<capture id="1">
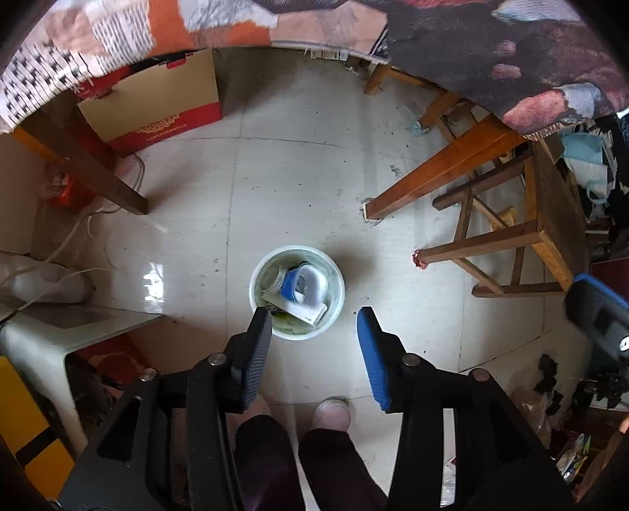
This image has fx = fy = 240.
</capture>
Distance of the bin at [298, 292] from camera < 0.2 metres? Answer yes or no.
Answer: no
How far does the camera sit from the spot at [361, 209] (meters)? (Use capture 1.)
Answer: 0.641 metres
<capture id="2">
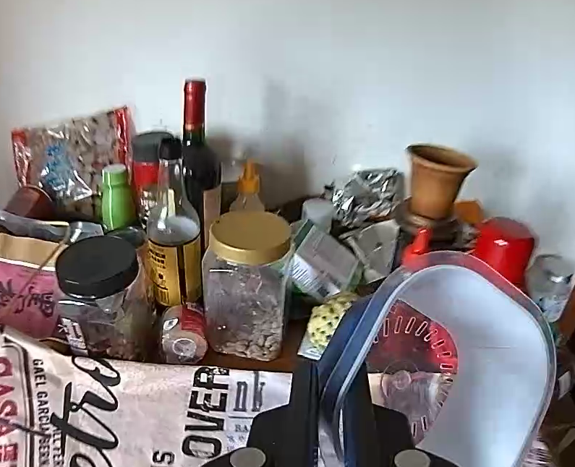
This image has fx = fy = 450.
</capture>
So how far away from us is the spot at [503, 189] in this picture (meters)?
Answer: 0.703 metres
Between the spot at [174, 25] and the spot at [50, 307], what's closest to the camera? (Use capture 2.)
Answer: the spot at [50, 307]
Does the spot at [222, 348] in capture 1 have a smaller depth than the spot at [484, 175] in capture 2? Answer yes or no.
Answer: yes
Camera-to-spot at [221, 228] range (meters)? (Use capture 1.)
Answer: 0.552 metres
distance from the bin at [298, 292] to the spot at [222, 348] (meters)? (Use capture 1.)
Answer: 0.248 metres
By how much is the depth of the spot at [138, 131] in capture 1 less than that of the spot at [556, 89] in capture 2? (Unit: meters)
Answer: 0.153 metres
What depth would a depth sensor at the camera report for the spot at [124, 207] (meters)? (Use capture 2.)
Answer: 0.585 metres
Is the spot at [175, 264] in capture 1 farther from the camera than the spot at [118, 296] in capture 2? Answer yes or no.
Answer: yes
